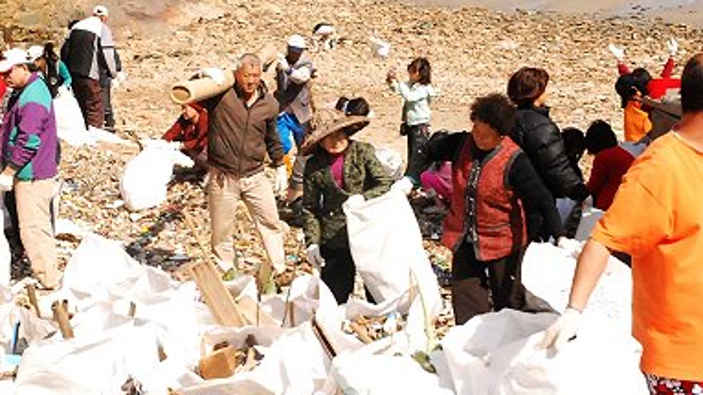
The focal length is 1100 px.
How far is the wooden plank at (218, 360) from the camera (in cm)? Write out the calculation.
Edges: (198, 362), (237, 362)
True size ≈ 14.2 cm
Apparent size = 237 - 198 = 39 px
Distance = focal length · true size / apparent size = 1100 · 14.2 / 39 = 400.5 cm
